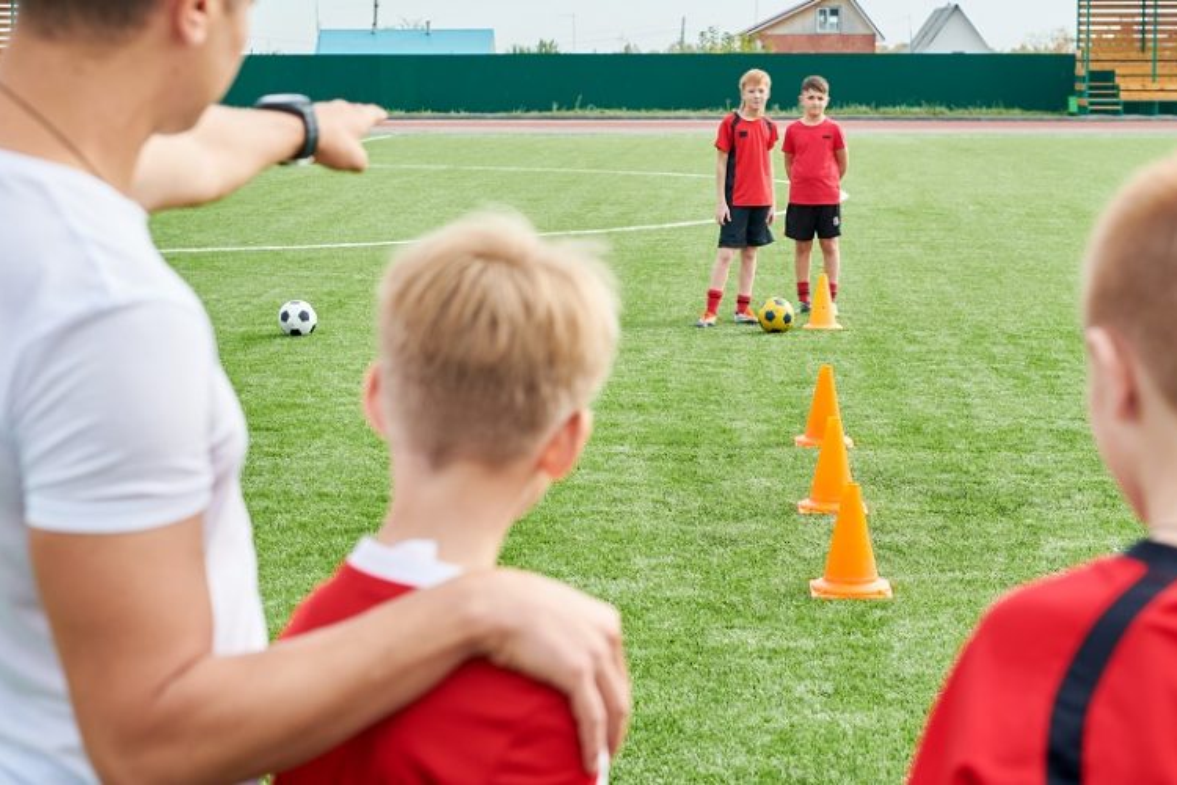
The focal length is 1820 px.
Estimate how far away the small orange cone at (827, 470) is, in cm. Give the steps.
Edges: (839, 415), (803, 514)
Actual span ≈ 40.9 cm
Span in the image = √((839 - 803)² + (514 - 415)²) = 105 px
Distance from the camera = focal length · actual span / span in the image = 1820 · 40.9 / 105 = 708.9 cm
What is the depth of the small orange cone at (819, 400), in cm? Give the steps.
Edges: (832, 366), (803, 447)
Actual span ≈ 39.2 cm
Span in the image = √((832 - 803)² + (447 - 366)²) = 86 px
Distance from the camera = focal length · actual span / span in the image = 1820 · 39.2 / 86 = 829.6 cm
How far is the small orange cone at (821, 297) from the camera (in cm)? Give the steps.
Edges: (820, 273), (837, 330)
Actual span ≈ 39.1 cm
Span in the image = √((837 - 820)² + (330 - 273)²) = 59 px
Distance from the camera = focal length · actual span / span in the image = 1820 · 39.1 / 59 = 1206.1 cm
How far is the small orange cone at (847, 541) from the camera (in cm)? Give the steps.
Edges: (849, 481), (887, 599)
Actual span ≈ 40.5 cm
Span in the image = √((887 - 849)² + (599 - 481)²) = 124 px
Distance from the camera = focal length · actual span / span in the image = 1820 · 40.5 / 124 = 594.4 cm
